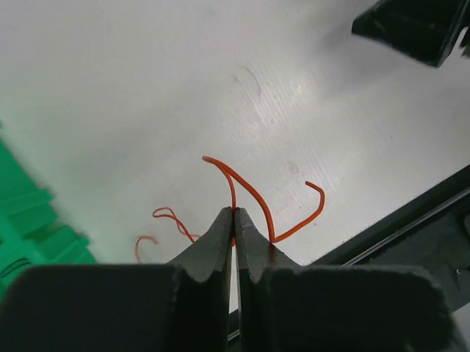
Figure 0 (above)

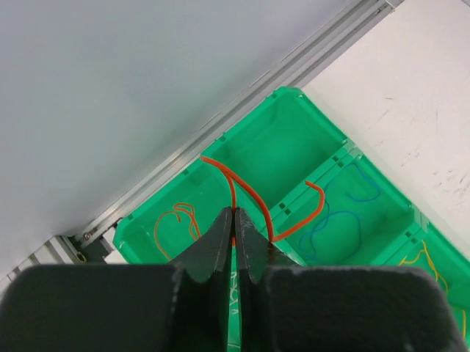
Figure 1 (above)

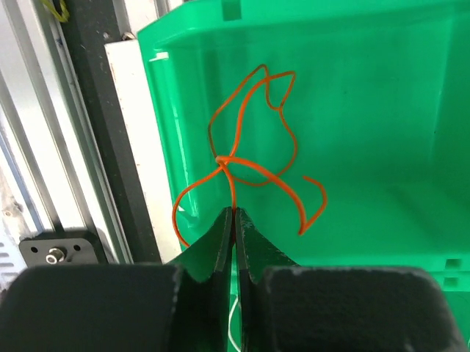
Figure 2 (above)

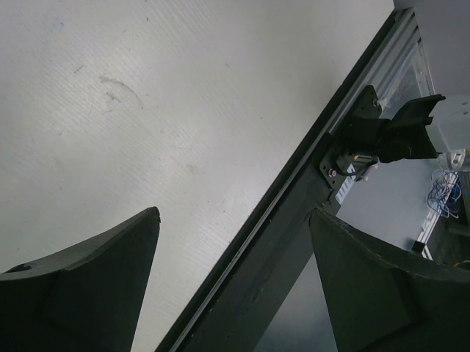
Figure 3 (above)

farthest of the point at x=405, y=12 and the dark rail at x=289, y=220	the point at x=405, y=12
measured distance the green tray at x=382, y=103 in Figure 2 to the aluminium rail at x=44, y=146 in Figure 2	0.24 meters
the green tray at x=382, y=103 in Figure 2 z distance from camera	0.17 meters
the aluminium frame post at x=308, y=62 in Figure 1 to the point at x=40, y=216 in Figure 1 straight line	0.46 meters
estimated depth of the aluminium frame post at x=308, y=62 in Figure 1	0.48 meters
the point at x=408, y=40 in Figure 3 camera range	0.58 meters
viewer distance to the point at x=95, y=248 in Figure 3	0.09 meters
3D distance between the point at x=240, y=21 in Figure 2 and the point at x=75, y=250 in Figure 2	0.23 meters
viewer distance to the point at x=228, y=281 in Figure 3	0.41 meters
